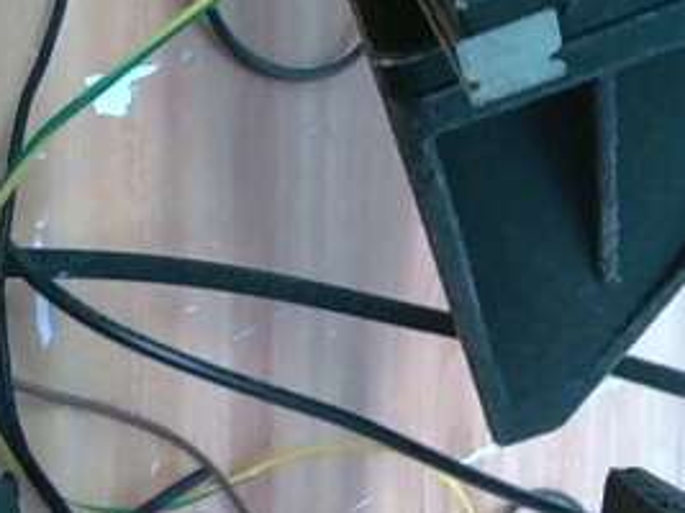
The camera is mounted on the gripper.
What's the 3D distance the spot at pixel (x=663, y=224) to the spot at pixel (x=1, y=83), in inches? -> roughly 4.0 in
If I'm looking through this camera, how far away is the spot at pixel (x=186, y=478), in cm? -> roughly 18.4 cm
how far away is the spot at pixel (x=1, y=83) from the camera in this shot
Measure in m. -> roughly 0.155 m
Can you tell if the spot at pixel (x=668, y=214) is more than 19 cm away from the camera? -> nope
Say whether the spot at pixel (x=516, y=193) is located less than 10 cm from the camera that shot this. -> nope
